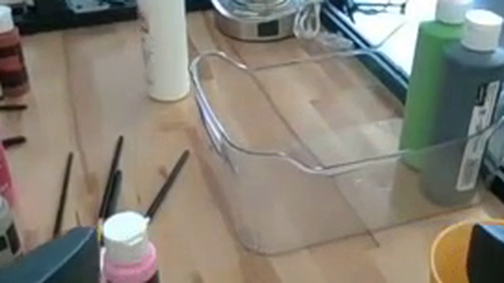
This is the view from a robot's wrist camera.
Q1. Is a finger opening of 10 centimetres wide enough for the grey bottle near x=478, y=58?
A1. yes

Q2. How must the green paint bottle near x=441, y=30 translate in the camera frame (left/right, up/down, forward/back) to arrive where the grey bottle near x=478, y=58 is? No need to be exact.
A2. right by 2 centimetres; down by 3 centimetres; back by 4 centimetres

